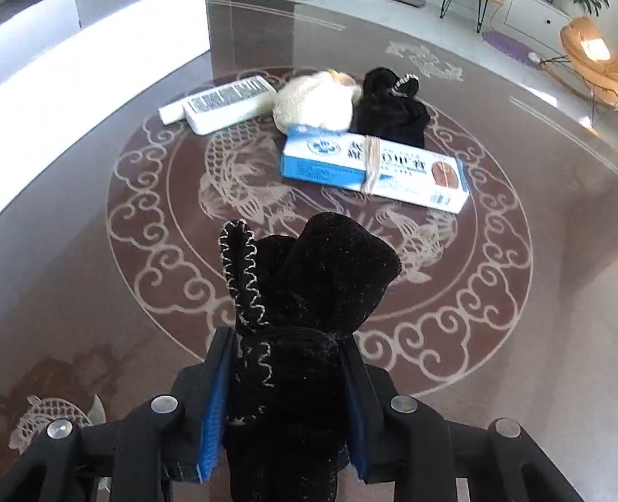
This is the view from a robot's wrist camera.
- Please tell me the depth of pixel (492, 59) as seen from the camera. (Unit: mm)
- around 1600 mm
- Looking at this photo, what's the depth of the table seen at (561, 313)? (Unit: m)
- around 0.225 m
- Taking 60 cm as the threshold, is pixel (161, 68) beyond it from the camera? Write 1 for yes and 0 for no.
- 0
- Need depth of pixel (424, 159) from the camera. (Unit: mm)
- around 261 mm
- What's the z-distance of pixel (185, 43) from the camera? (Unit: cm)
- around 34.5 cm
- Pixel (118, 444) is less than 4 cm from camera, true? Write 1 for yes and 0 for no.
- 0
